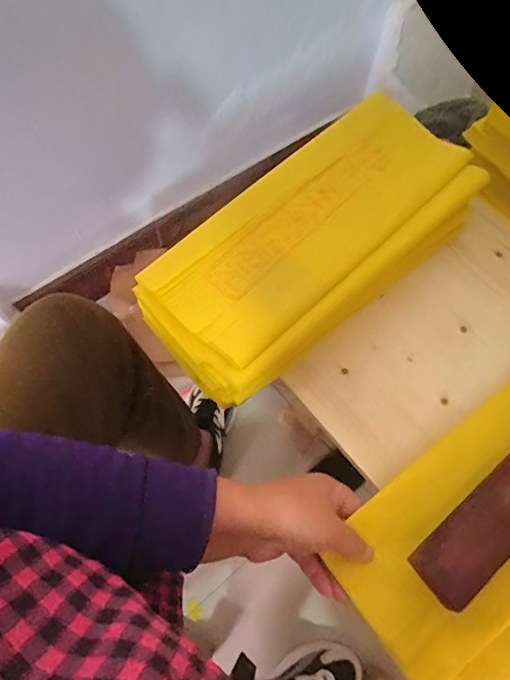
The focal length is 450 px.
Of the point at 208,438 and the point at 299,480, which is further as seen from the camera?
the point at 208,438

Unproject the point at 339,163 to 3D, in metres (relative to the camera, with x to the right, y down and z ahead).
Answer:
(0.089, -0.186, 0.475)

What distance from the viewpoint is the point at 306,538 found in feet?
1.08

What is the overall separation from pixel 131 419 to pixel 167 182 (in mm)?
531

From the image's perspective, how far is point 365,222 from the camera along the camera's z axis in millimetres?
448

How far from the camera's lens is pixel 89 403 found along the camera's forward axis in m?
0.52

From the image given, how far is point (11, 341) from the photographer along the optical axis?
455 mm

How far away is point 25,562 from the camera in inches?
8.04

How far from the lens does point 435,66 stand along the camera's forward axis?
3.164 feet

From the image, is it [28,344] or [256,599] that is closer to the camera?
[28,344]

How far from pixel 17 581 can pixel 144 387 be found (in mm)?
354

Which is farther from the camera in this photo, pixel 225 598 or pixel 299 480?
pixel 225 598

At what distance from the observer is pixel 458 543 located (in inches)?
12.84

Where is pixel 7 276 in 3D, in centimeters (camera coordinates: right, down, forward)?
(-44.0, -11.3, 80.2)

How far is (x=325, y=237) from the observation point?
1.436 ft

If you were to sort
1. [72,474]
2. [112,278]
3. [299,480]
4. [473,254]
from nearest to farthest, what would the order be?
1. [72,474]
2. [299,480]
3. [473,254]
4. [112,278]

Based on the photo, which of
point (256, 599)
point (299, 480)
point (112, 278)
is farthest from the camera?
point (112, 278)

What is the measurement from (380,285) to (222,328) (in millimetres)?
186

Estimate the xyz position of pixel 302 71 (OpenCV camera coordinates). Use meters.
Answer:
(0.097, -0.547, 0.918)

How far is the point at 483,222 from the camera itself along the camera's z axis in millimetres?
576

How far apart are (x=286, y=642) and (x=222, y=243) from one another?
0.63 m

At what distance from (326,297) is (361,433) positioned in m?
0.14

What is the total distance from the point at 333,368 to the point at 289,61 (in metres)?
0.71
